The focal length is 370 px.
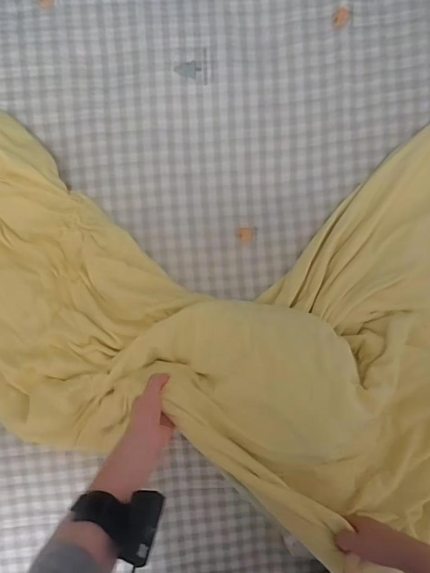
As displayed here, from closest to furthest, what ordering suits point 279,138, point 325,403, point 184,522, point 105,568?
point 105,568 → point 325,403 → point 184,522 → point 279,138

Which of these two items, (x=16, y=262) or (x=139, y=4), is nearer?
(x=16, y=262)

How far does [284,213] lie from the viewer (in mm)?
666

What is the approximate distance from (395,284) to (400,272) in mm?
20

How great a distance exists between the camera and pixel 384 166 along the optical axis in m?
0.640

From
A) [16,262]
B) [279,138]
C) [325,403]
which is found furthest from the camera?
[279,138]

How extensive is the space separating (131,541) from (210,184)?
54.0 centimetres

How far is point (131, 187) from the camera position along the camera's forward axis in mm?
664

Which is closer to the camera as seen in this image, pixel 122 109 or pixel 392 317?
pixel 392 317

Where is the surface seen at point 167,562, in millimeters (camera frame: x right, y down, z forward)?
(-80, 465, 525)

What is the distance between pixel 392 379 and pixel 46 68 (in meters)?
0.729

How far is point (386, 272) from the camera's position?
588mm

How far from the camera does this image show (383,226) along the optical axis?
61.3 cm

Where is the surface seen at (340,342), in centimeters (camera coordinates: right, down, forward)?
(18.3, 9.1, 53.2)

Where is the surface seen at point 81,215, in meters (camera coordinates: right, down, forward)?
(-0.215, -0.097, 0.626)

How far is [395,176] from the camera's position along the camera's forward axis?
2.055ft

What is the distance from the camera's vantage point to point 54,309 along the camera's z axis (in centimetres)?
60.1

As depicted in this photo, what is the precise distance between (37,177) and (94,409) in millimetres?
358

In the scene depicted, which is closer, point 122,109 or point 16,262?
point 16,262

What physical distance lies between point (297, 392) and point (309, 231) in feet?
0.929

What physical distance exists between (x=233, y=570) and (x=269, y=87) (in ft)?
2.657

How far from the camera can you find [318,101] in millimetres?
681

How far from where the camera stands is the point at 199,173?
0.666 metres
